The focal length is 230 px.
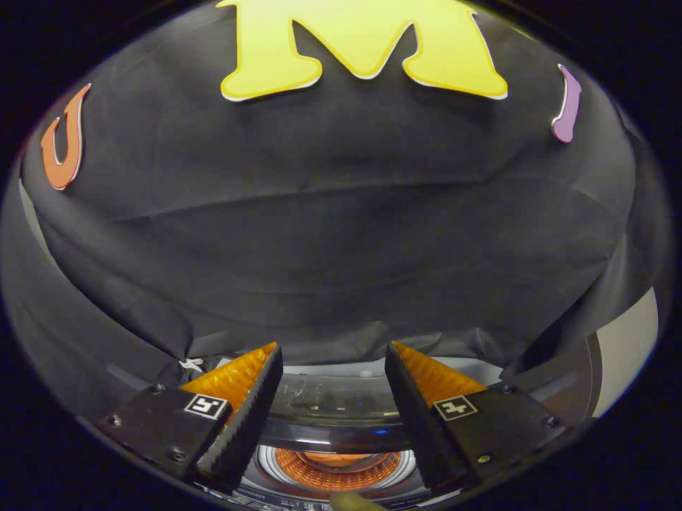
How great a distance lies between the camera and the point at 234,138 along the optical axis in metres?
0.24

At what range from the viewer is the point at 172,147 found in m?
0.22

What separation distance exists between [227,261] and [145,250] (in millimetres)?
232

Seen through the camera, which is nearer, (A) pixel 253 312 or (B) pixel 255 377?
(B) pixel 255 377

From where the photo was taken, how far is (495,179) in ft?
1.09

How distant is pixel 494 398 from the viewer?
0.195 ft

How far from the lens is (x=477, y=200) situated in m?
0.37

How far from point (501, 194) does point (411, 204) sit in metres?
0.21

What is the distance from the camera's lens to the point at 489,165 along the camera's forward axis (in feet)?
1.00

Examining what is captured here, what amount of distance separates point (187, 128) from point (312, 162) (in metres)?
0.20

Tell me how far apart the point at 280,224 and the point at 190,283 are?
13.55 inches

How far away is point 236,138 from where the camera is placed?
23.9 cm

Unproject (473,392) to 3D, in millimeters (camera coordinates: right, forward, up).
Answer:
(63, 75, -74)

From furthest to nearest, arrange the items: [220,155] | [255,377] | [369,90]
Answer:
1. [220,155]
2. [369,90]
3. [255,377]

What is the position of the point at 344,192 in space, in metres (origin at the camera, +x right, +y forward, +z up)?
(0.006, 0.338, 0.110)

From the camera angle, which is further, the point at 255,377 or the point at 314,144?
the point at 314,144

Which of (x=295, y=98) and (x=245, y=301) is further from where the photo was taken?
(x=245, y=301)

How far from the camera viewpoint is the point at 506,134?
0.813 feet

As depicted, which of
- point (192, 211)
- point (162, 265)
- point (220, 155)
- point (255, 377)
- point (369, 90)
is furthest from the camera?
point (162, 265)

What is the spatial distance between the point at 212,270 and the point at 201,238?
4.43 inches

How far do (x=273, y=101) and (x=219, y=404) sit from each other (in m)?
0.32

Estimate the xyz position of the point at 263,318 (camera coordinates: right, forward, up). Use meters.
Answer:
(-0.197, 0.538, -0.182)

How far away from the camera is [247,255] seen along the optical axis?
1.427 ft
